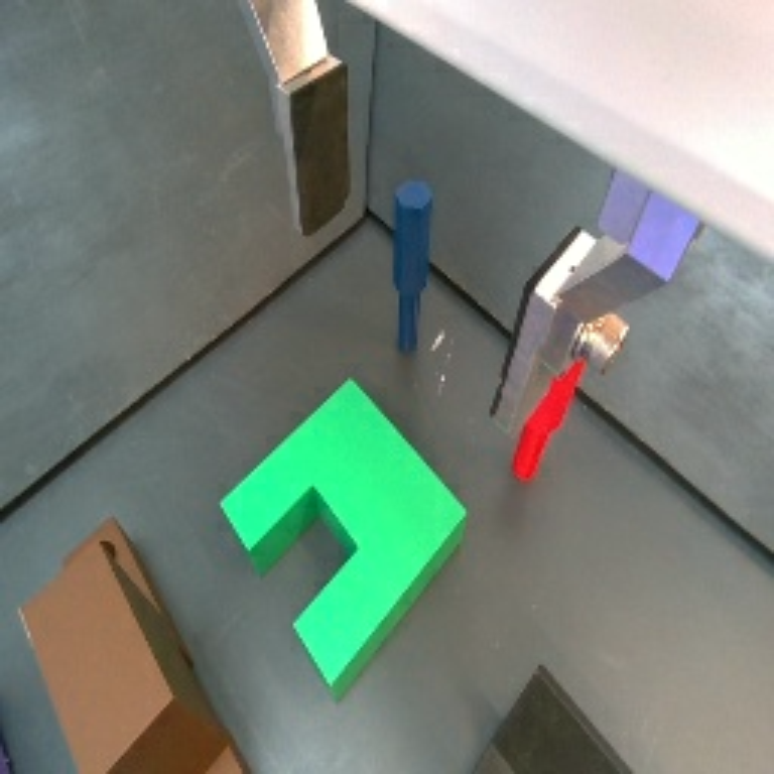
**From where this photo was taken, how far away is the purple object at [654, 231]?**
0.089 metres

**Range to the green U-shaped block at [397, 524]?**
0.262 metres

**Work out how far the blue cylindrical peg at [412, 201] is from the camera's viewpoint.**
0.281 metres

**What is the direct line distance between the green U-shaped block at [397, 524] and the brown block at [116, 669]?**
0.143 metres

